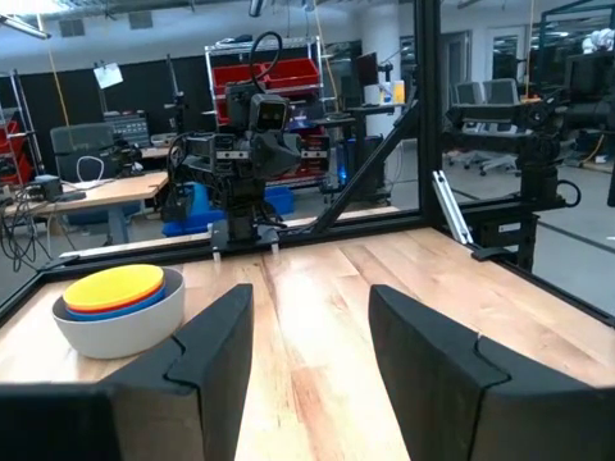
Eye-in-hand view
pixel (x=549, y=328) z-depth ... 46.2 centimeters.
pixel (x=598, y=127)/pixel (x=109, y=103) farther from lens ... Pixel (x=109, y=103).
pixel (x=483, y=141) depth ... 82.4 centimeters.
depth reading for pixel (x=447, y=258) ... 67.6 centimeters.
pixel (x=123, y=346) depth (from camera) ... 45.5 centimeters.
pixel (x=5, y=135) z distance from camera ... 321.1 centimeters.
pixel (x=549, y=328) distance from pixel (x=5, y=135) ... 398.1 centimeters.
